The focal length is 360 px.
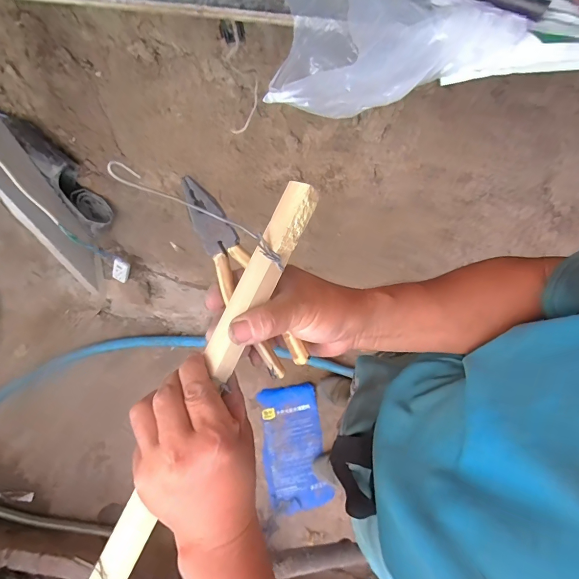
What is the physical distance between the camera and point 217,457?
0.241 meters

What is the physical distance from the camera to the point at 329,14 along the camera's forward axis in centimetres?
44.0

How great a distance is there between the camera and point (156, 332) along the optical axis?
58.64 inches

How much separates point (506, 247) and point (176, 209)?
97.8cm

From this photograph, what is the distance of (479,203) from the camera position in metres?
0.932

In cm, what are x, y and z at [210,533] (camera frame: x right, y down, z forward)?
(-5.8, 17.8, 25.8)

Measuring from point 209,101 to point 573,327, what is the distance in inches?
34.64

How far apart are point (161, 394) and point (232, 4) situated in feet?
1.580

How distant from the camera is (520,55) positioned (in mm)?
408

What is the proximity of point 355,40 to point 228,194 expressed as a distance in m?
0.659

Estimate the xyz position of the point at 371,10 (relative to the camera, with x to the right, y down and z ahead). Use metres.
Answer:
(0.098, -0.333, 0.423)

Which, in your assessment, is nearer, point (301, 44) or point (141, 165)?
point (301, 44)

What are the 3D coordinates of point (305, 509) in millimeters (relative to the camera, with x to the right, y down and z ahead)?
(57, 768, 1242)

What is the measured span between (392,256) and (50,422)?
143.7 centimetres

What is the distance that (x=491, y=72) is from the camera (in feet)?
1.387

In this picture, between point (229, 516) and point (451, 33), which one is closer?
point (229, 516)

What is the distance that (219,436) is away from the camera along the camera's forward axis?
0.814 ft

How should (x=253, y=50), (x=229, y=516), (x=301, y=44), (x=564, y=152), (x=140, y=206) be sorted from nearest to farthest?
(x=229, y=516)
(x=301, y=44)
(x=253, y=50)
(x=564, y=152)
(x=140, y=206)

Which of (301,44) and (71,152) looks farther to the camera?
(71,152)

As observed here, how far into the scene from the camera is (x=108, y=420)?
135.1cm

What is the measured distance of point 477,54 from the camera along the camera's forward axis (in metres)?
0.408

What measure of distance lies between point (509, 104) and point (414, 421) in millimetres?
729

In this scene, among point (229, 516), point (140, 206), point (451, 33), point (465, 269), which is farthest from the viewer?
point (140, 206)
